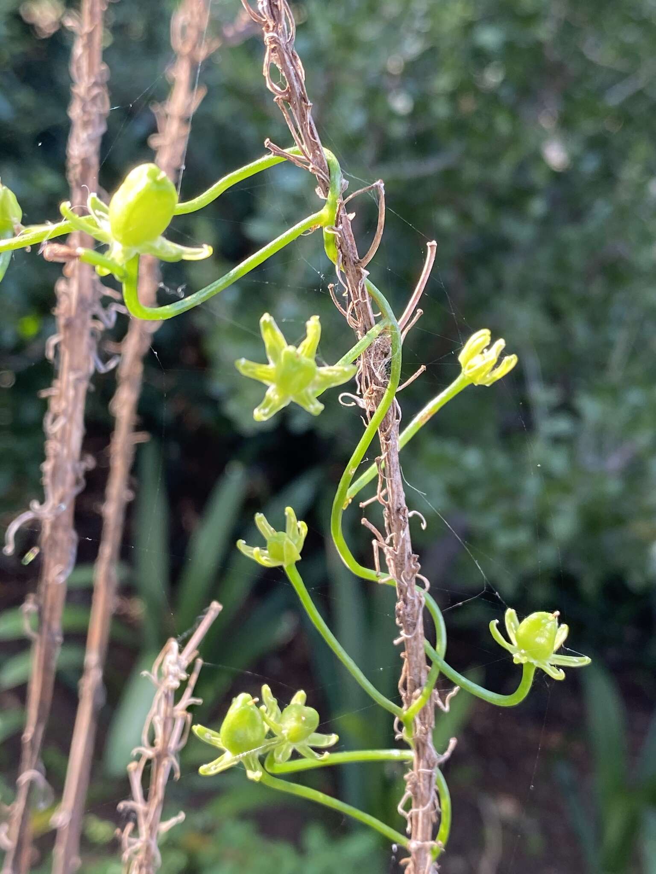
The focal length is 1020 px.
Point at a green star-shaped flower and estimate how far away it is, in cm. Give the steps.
Position in the image: (292, 371)
Opposite edges: (235, 361), (348, 379)
Apparent size = sqrt((348 - 235)^2 + (379 - 361)^2) = 114 px
Real size: about 1.9 cm
Depth = focal length * real size / apparent size = 1020 * 1.9 / 114 = 17.0 cm
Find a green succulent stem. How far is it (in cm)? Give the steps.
Position in the image: (365, 445)
Opposite edges: (347, 566), (383, 295)
Apparent size = sqrt((383 - 347)^2 + (566 - 295)^2) = 273 px
Real size: about 5.0 cm
Depth = focal length * real size / apparent size = 1020 * 5.0 / 273 = 18.7 cm
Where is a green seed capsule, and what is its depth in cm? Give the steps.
Position in the image: (142, 206)
Opposite edges: (124, 246), (159, 168)
Apparent size = sqrt((159 - 124)^2 + (246 - 168)^2) = 85 px
Real size: about 1.4 cm
Depth = focal length * real size / apparent size = 1020 * 1.4 / 85 = 16.8 cm
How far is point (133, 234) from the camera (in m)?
0.170
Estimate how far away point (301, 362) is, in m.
0.169
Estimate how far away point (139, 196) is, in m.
0.169
